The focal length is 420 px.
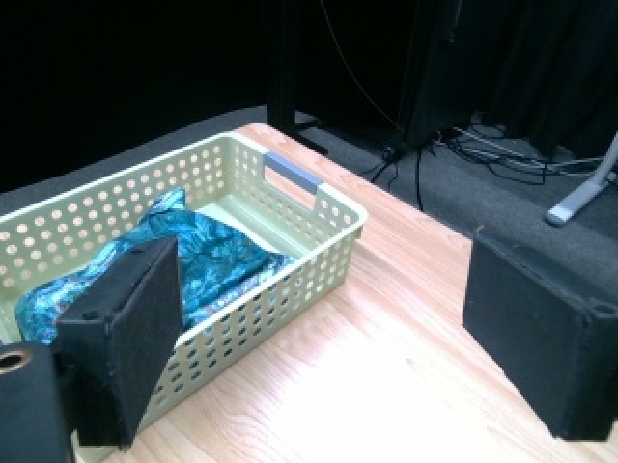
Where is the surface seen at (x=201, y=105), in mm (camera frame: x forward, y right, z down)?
(1790, -465, -548)

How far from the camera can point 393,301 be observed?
41.2cm

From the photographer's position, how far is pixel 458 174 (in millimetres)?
1833

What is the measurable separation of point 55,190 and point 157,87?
1.778 feet

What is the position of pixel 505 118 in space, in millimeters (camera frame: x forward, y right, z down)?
(2150, 977, -566)

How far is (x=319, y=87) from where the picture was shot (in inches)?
70.97

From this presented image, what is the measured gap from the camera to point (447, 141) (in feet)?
6.73

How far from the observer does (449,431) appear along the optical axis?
1.050 feet

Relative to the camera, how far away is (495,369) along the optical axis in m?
0.36

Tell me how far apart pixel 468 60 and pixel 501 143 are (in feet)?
1.62

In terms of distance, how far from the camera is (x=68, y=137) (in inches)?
57.23

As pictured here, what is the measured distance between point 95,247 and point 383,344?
0.30m

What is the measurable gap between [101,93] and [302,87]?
83.1 centimetres

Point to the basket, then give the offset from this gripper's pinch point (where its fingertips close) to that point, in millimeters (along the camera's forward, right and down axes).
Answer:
[263,290], offset (190, -35, 36)

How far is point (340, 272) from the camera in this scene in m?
0.41

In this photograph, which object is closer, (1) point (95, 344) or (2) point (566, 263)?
(1) point (95, 344)

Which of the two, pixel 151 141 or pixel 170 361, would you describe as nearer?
pixel 170 361

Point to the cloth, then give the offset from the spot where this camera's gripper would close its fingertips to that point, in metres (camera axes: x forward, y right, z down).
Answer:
[205,255], offset (0.262, -0.096, 0.015)

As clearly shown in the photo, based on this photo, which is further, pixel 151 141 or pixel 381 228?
pixel 151 141
